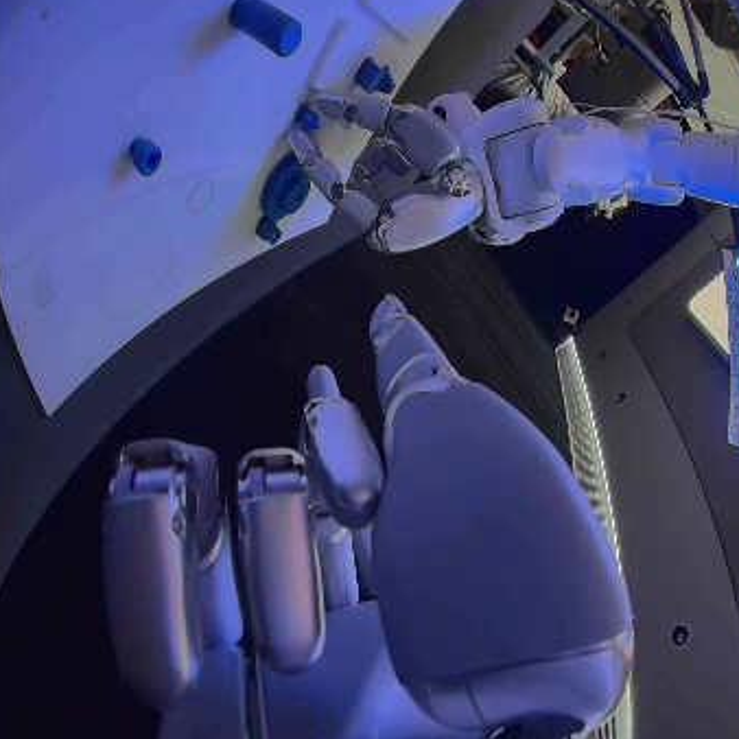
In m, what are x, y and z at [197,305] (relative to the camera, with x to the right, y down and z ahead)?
(-0.181, -0.059, 0.285)

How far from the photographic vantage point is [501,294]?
231.1 centimetres

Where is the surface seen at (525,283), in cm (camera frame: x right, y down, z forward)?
(148.1, -71.2, 257.0)

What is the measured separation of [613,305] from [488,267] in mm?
1237

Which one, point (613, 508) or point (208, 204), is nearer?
point (208, 204)

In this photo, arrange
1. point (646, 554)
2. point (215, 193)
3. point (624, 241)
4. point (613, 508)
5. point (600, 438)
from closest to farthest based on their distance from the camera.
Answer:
point (215, 193) → point (646, 554) → point (613, 508) → point (600, 438) → point (624, 241)

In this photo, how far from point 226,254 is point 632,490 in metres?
1.850

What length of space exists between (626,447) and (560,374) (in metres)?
1.091

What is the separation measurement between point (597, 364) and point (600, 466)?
85.8 cm

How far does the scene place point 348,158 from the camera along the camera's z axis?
341mm

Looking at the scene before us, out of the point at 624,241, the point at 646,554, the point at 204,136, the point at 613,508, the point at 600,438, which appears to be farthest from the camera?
the point at 624,241

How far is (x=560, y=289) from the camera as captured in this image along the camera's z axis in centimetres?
243.6

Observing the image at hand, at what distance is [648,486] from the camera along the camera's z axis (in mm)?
1040

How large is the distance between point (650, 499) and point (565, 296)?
1.870 m

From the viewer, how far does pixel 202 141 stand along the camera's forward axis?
0.151 m

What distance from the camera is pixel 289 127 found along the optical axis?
21.8 centimetres

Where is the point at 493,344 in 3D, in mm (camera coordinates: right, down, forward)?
(776, -142, 1764)

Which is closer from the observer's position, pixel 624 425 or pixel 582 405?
pixel 624 425

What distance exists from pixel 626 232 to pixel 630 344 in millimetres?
933

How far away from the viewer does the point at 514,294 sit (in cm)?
257.0

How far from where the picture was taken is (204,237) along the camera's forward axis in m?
0.219

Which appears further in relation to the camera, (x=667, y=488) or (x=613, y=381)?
(x=613, y=381)

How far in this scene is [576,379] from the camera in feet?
6.814
